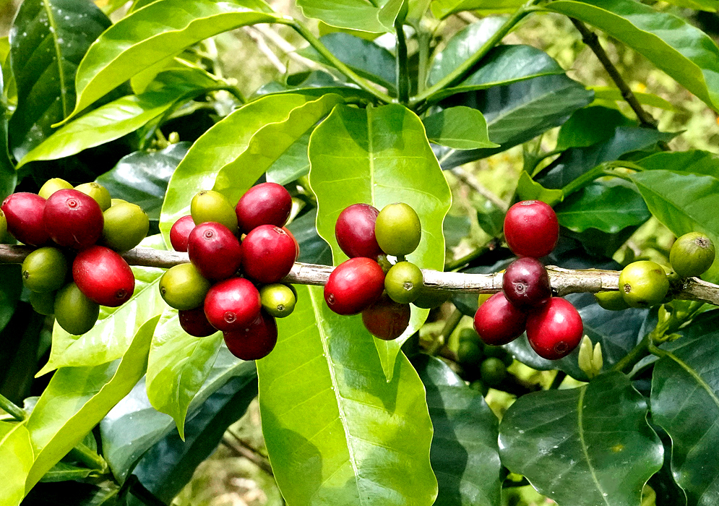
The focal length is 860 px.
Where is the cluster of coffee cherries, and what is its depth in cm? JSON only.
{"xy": [233, 268], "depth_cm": 21.9}
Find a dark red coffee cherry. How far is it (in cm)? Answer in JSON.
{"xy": [555, 329], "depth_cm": 21.2}
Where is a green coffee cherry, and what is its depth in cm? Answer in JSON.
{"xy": [398, 229], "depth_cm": 21.5}
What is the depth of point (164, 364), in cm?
27.1
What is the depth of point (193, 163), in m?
0.305
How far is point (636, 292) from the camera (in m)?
0.206
